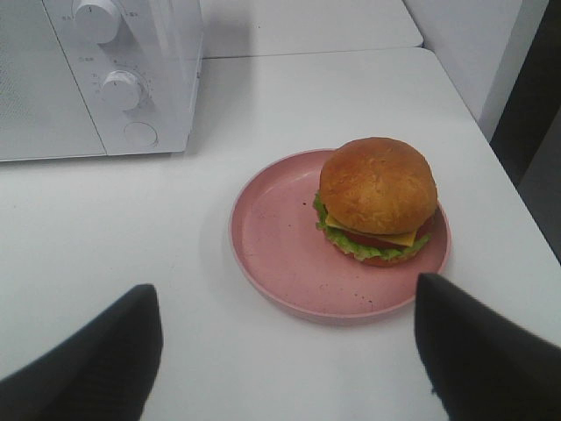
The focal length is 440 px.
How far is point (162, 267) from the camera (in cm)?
39.6
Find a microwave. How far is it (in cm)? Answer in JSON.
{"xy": [100, 74], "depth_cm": 42.3}
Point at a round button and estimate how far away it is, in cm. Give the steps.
Location: (98, 17)
Opposite edges: (74, 21), (120, 21)
Size in pixels = 120 - 74 = 46 px
True size ≈ 3.7 cm
Depth = focal length * true size / size in pixels = 440 * 3.7 / 46 = 35.4 cm
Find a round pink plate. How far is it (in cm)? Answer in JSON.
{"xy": [287, 258], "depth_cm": 39.8}
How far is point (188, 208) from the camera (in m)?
0.448
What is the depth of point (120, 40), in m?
0.399
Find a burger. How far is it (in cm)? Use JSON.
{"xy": [374, 203], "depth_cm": 32.7}
